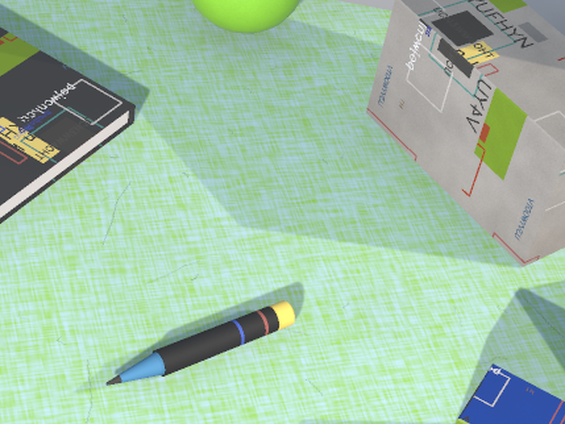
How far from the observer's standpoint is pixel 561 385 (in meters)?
0.636

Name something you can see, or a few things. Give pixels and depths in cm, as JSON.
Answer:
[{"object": "box", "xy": [507, 115], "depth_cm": 66.0}, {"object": "marker", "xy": [210, 343], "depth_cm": 60.8}]

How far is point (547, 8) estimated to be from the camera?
816 mm

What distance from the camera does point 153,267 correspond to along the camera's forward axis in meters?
0.650

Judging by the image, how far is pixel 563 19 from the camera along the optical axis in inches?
32.29

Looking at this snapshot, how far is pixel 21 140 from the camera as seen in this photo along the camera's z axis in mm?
679

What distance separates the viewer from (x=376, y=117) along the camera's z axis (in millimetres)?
748

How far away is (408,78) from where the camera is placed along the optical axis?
71.4cm
